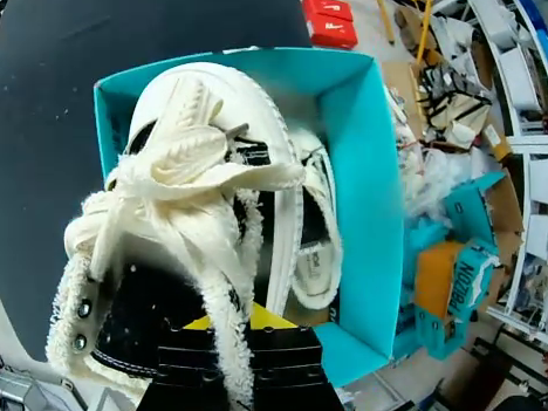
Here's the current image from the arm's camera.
(1) Tell me if the spot at (426,210) is beyond 3 metres from the camera.
Solution: No.
(2) Compute the depth of the spot at (425,62) in camera coordinates. No need to be exact.
Solution: 1.3 metres or so.
(3) Depth to the spot at (429,64), please. No need to be exact.
Solution: The spot at (429,64) sits about 1.3 metres away.
(4) Work out whether the spot at (404,274) or the spot at (189,54) is the more distant one.
Solution: The spot at (404,274) is the farther one.
(5) Where along the depth axis is the spot at (397,61), counting from the camera? No need to be exact.
Solution: Somewhere near 1.3 metres.
(6) Find out if the spot at (445,224) is farther than 0.55 metres from the camera
Solution: Yes.
